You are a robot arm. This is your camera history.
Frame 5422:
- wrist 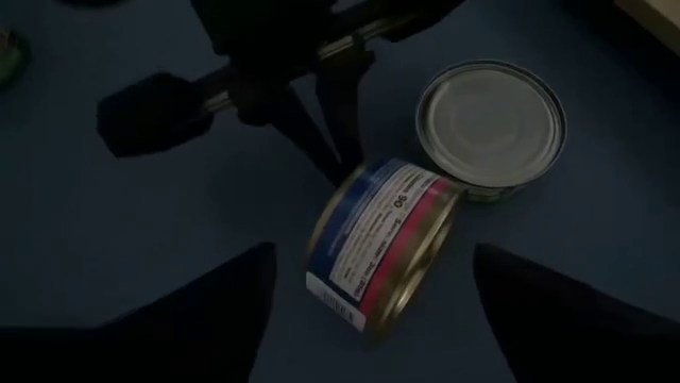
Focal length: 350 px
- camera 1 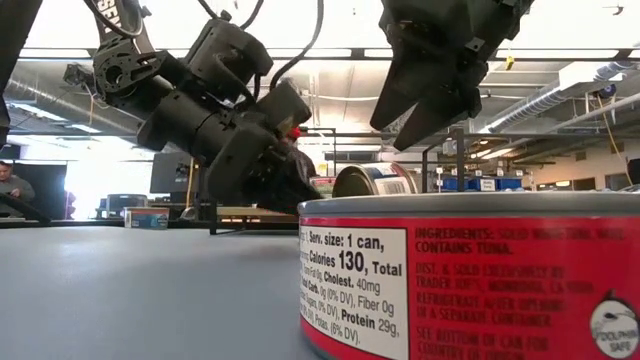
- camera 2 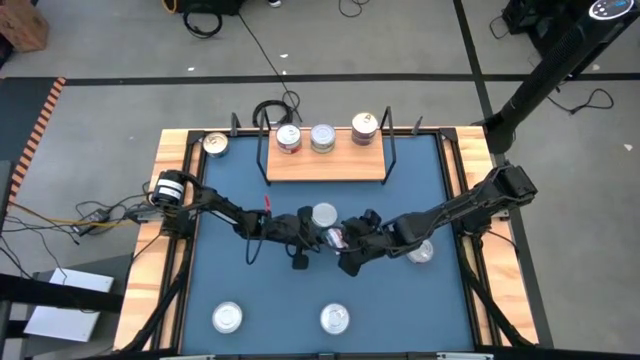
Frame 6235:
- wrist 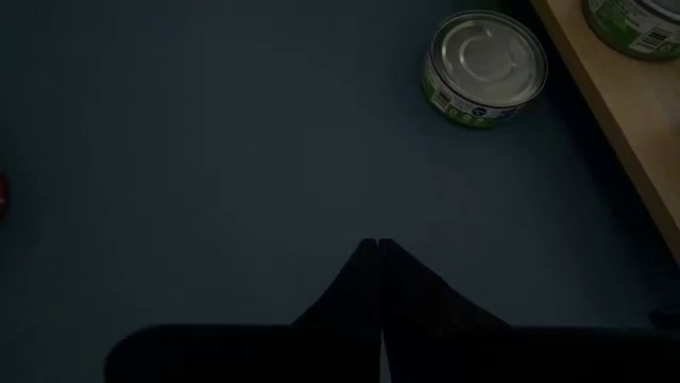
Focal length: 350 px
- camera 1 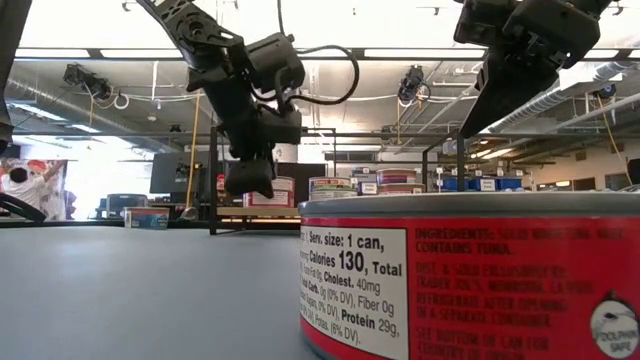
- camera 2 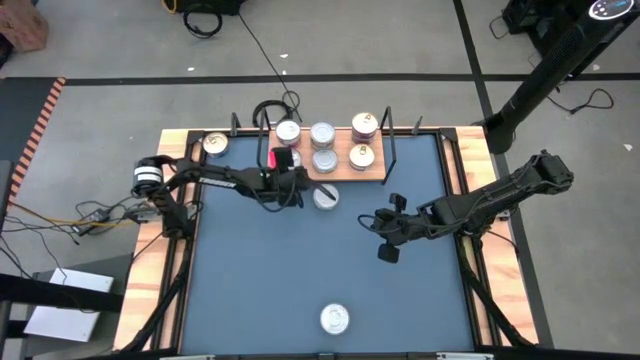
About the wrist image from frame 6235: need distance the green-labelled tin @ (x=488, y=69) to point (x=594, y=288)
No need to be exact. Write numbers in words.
one hundred sixty-five millimetres
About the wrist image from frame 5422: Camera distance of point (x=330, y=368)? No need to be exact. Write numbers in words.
one hundred ninety-seven millimetres
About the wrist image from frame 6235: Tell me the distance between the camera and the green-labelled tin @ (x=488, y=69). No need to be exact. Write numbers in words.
two hundred forty-one millimetres
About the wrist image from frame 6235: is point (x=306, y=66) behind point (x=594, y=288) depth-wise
yes
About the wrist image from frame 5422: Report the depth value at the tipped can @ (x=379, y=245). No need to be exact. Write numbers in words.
one hundred forty millimetres
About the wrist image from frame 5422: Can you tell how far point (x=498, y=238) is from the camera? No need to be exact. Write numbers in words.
two hundred eleven millimetres
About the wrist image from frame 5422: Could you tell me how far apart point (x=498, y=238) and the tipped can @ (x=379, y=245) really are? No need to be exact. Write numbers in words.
one hundred nine millimetres
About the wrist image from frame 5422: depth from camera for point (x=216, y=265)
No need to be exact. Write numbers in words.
two hundred twenty-five millimetres
